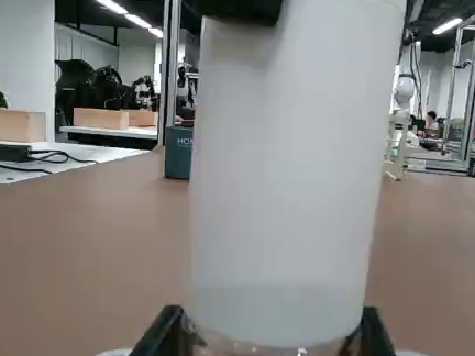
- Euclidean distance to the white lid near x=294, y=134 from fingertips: 7.7 cm.
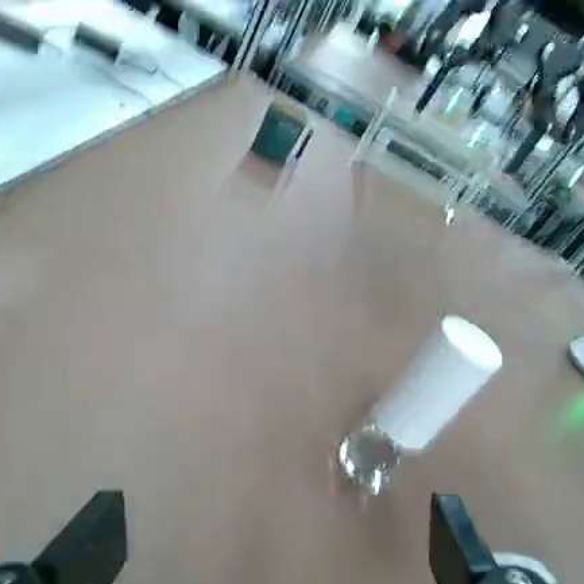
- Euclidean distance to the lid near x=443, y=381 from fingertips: 30.7 cm.
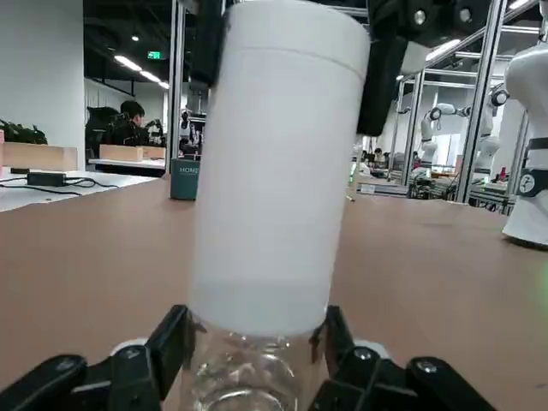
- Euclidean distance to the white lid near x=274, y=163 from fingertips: 8.1 cm.
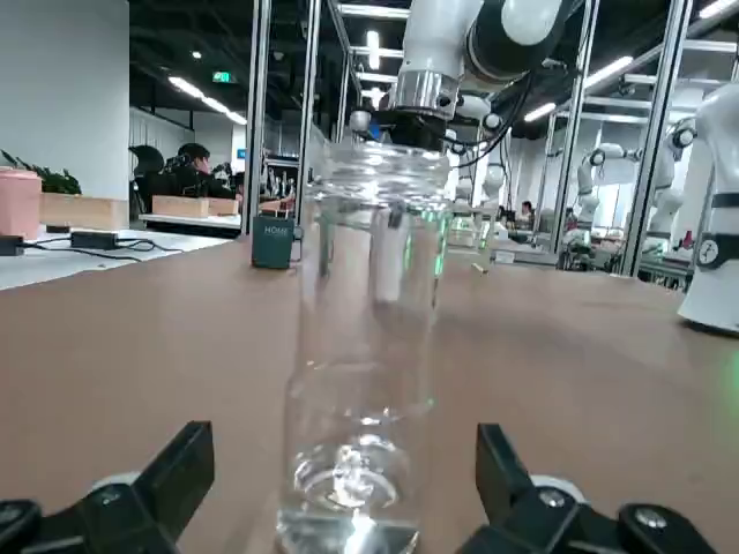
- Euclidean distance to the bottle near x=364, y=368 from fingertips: 2.3 cm.
